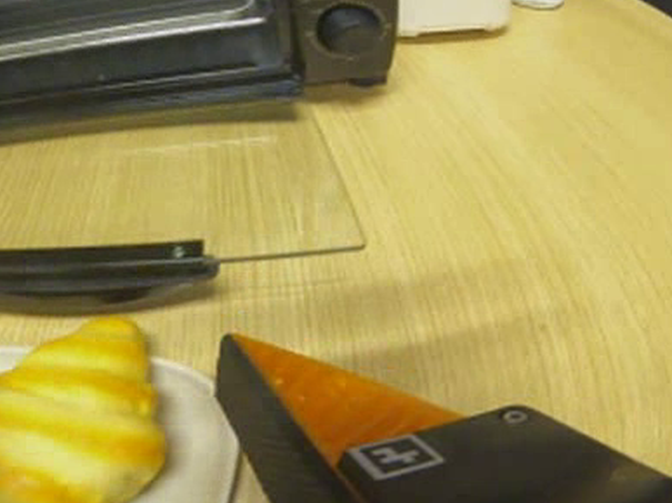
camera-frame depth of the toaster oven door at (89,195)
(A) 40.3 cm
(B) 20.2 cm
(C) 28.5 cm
(C)

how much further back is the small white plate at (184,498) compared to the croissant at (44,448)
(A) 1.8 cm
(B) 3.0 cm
(B)

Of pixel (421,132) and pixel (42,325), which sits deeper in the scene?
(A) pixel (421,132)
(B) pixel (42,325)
(A)

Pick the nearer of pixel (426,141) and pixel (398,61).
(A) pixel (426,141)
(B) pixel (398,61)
(A)

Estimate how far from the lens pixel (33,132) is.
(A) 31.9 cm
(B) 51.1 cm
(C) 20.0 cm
(A)

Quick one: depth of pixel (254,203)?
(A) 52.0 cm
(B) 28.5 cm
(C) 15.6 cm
(B)

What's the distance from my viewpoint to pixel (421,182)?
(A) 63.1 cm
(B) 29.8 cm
(B)

